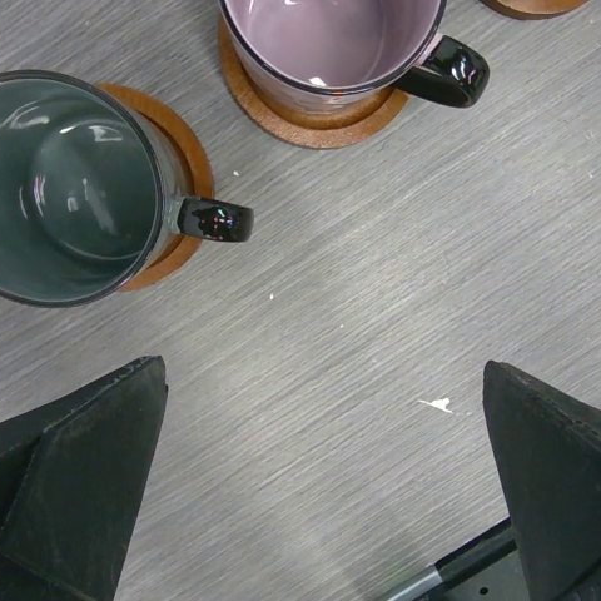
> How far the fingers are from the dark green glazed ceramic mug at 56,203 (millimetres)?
About 207 mm from the dark green glazed ceramic mug at 56,203.
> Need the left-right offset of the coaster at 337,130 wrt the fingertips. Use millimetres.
About 6 mm right, I think.
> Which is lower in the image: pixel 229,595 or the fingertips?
Pixel 229,595 is lower in the image.
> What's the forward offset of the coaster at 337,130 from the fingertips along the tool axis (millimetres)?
About 178 mm along the axis.
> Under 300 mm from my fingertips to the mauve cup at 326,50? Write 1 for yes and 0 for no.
1
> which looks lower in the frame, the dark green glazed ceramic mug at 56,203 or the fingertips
In the frame, the fingertips appear lower than the dark green glazed ceramic mug at 56,203.
